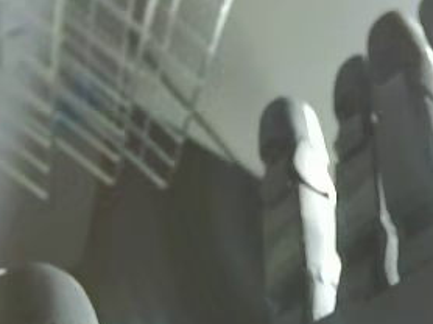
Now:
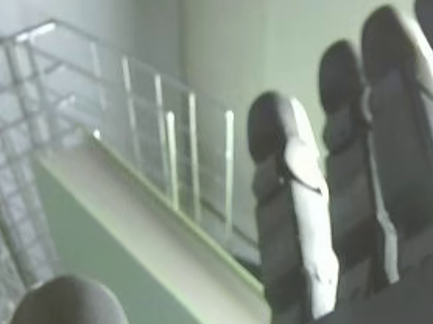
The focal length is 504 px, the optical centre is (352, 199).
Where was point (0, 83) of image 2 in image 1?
out of view
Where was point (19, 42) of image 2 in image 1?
out of view
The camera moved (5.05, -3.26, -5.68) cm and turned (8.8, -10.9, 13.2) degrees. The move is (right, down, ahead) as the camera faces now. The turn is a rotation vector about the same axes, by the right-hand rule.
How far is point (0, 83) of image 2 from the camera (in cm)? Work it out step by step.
Match in image 1: out of view, so can't triangulate
Estimated depth: about 32.1 cm
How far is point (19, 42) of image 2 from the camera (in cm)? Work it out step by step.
Match in image 1: out of view, so can't triangulate
Estimated depth: about 32.0 cm
